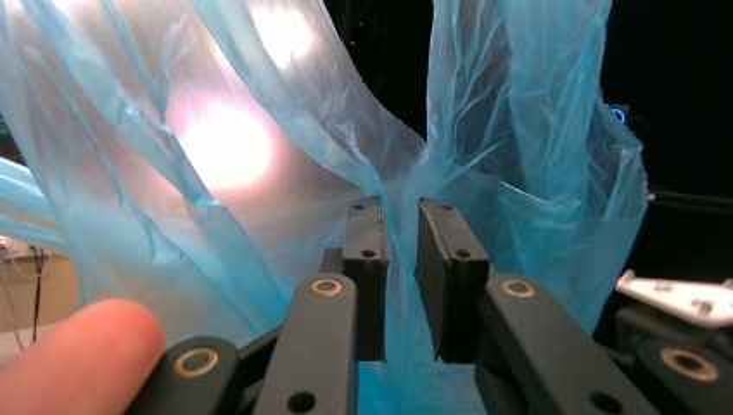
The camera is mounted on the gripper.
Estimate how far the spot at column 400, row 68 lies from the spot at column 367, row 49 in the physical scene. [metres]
0.192 m.
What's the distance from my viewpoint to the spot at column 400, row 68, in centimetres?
163.7 cm.
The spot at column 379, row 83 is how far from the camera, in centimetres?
168.5 cm.
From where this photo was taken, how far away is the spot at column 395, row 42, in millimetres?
1654 mm.
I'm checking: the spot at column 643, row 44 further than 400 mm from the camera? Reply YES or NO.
YES.
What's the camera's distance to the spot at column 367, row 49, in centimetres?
170.1 cm.
